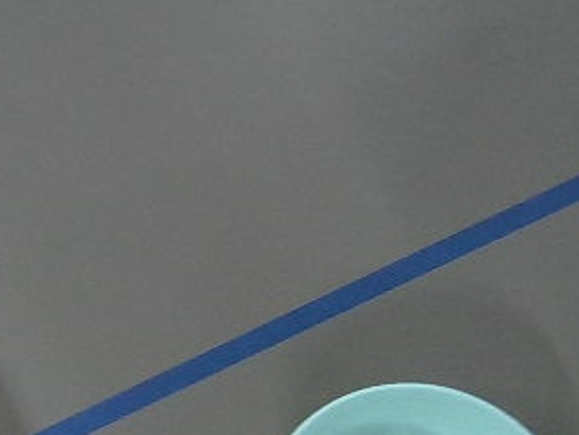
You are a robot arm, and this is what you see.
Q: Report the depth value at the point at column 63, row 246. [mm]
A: The point at column 63, row 246 sits about 399 mm away.
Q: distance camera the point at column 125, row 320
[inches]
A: 15.6 in.
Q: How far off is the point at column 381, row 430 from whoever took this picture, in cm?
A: It's 38.4 cm away.
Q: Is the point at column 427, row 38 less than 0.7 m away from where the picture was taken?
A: yes
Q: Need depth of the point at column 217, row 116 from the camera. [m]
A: The depth is 0.411 m.
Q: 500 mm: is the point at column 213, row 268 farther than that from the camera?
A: no
